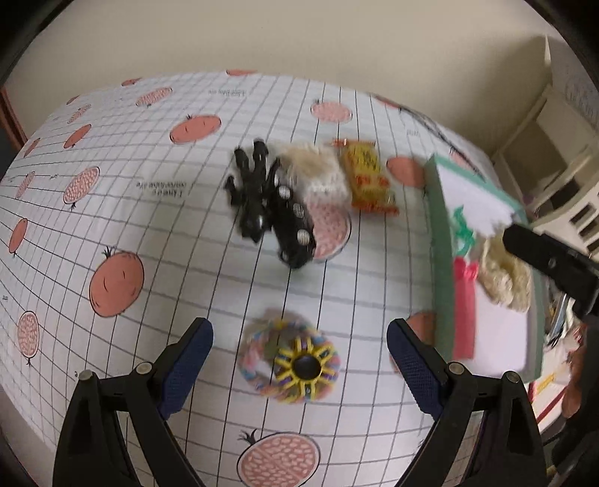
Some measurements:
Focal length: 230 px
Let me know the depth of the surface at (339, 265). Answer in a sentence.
I'd estimate 20.2 centimetres.
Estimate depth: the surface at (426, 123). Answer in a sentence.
I'd estimate 34.3 centimetres.
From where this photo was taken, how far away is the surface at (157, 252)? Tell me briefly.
Around 18.2 centimetres.
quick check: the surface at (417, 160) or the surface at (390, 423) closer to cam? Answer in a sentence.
That's the surface at (390, 423).
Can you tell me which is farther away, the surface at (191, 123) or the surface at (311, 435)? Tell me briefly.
Looks like the surface at (191, 123).
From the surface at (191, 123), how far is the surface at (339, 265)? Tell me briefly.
Roughly 27.3 centimetres in a straight line.
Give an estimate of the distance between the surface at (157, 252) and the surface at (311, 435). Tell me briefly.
Straight line: 20.6 centimetres.
